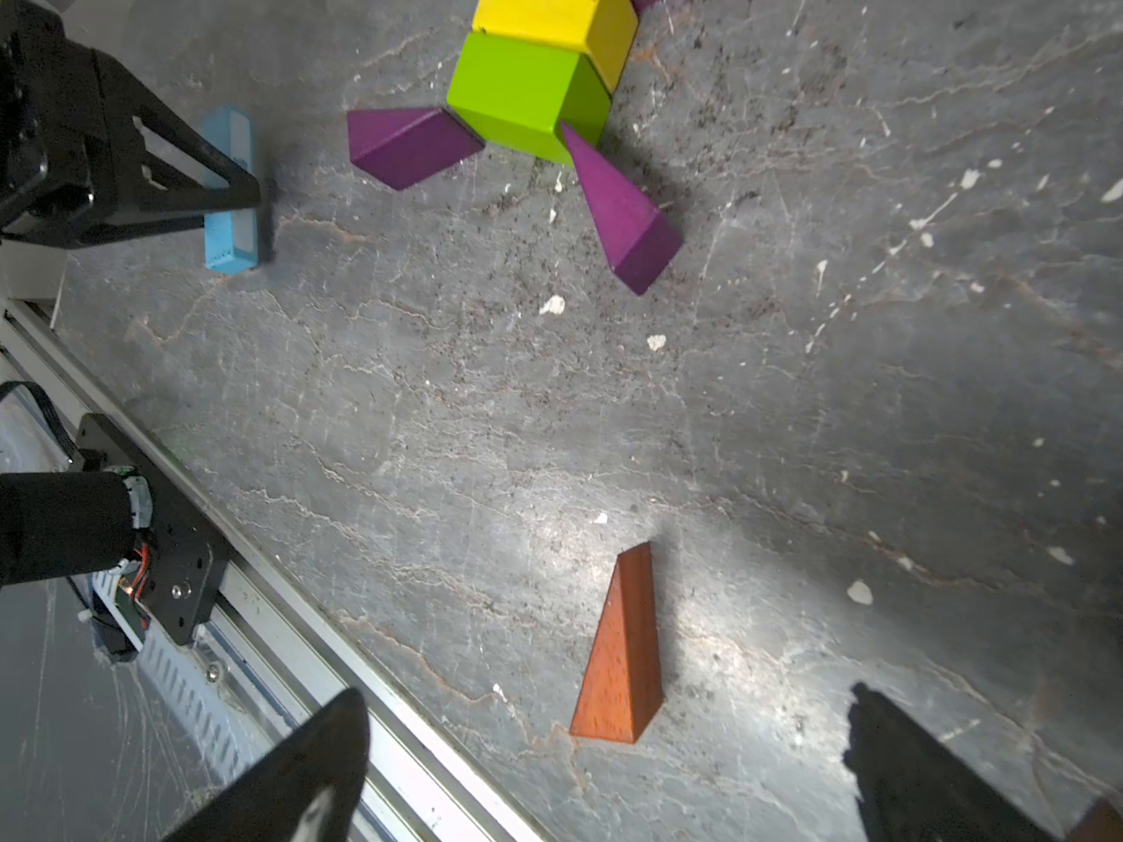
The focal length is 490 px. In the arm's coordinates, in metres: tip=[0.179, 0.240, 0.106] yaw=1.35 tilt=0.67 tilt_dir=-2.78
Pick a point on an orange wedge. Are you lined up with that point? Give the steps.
Orange wedge: at (626, 645)
Spot straight below the gripper: (723, 601)
Offset right in the picture ≈ -0.027 m
Offset up in the picture ≈ -0.010 m
Picture right, in the arm's axes = (cos(yaw), sin(yaw)) = (cos(1.35), sin(1.35)) = (0.219, 0.976)
Picture up, in the arm's axes = (-sin(yaw), cos(yaw)) = (-0.976, 0.219)
Move = offset right × picture right + offset up × picture up = -0.027 × (0.219, 0.976) + (-0.010) × (-0.976, 0.219) = (0.004, -0.029) m
New position = tip + move = (0.179, 0.240) + (0.004, -0.029) = (0.183, 0.211) m
Length of the move = √(0.004² + (-0.029)²) = 0.029 m
Lined up (within 0.02 m)? 0.029 ≥ 0.02, so no
